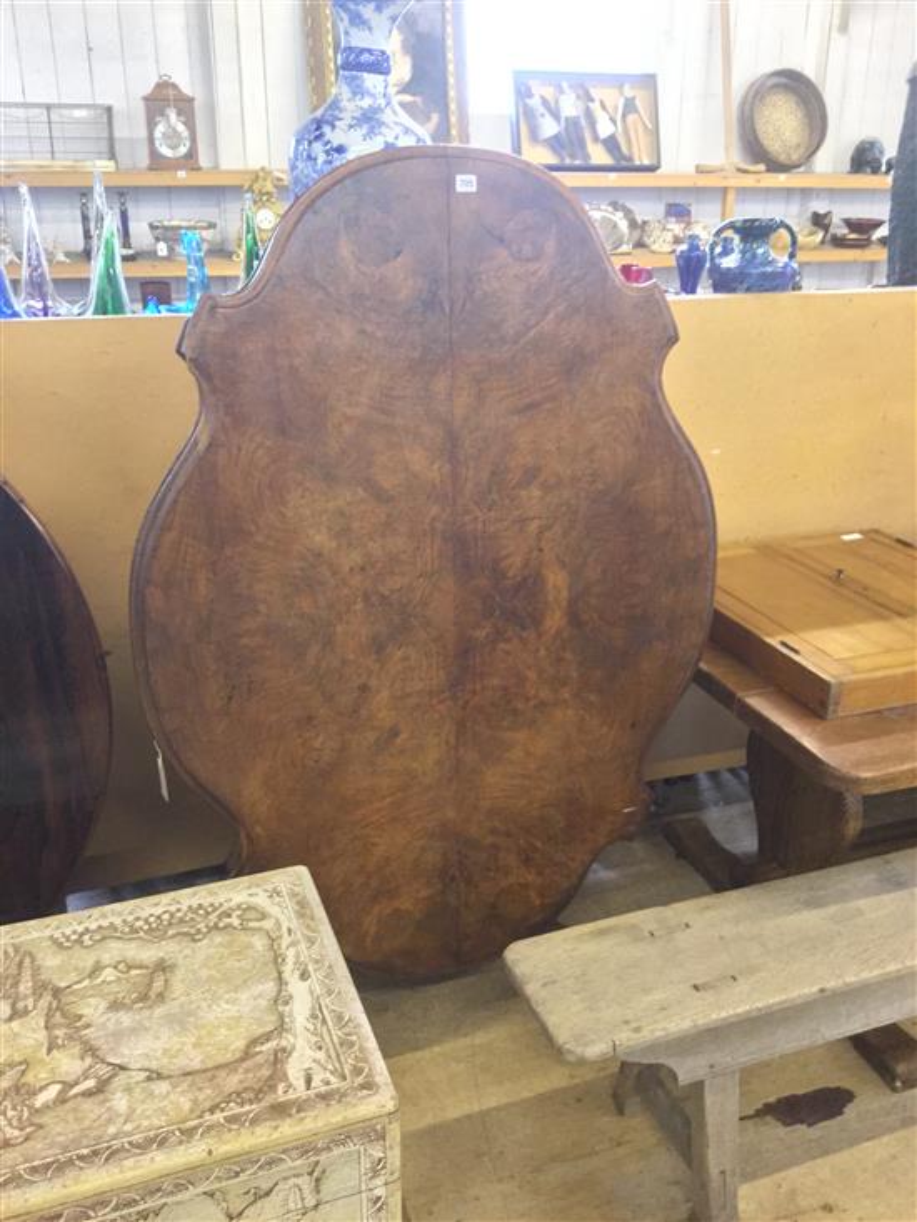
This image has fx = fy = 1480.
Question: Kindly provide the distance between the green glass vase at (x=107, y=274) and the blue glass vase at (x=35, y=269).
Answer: 0.18 metres.

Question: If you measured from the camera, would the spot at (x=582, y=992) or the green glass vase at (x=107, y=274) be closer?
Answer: The spot at (x=582, y=992).

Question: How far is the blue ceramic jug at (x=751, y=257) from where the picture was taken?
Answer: 3.30 metres.

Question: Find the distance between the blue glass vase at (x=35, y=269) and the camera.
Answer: 3.01 metres.

